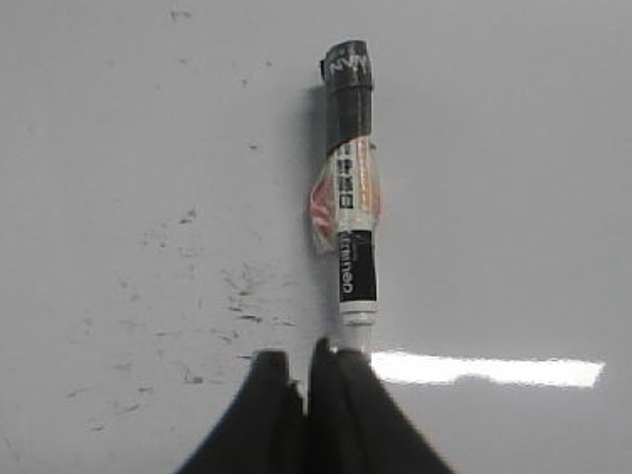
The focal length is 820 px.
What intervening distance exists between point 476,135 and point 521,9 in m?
0.06

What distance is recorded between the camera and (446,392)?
13.28 inches

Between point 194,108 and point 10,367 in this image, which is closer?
point 10,367

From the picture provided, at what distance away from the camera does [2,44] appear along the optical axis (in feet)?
1.17

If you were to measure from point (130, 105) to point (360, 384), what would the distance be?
0.891 feet

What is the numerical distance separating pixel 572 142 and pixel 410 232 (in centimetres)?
8.2

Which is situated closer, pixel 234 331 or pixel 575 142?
pixel 234 331

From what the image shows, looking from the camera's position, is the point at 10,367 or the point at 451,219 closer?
the point at 10,367

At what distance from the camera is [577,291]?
348 mm

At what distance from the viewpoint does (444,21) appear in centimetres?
36.9

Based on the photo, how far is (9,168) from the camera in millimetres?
346

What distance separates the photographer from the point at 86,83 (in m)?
0.35

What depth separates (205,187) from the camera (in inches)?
13.75

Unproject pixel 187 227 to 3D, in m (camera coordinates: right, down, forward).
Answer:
(-0.054, -0.004, 0.345)

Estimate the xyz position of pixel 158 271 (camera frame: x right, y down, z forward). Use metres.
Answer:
(-0.065, 0.014, 0.341)

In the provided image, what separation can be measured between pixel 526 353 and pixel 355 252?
0.09m

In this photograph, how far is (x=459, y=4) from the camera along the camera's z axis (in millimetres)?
370

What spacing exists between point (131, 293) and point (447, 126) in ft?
0.50

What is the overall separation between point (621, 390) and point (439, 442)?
0.256 feet

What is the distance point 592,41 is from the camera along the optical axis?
14.55 inches

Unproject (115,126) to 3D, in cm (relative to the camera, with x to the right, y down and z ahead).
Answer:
(-8.6, -4.7, 35.2)
